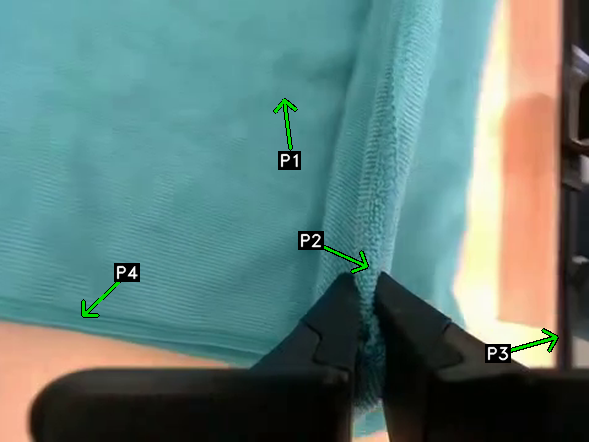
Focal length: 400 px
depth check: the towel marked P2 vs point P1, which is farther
point P1
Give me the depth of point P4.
approx. 119 millimetres
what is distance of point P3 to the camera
approx. 212 millimetres
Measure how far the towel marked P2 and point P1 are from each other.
approx. 81 millimetres
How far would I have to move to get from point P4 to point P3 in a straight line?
approx. 233 millimetres
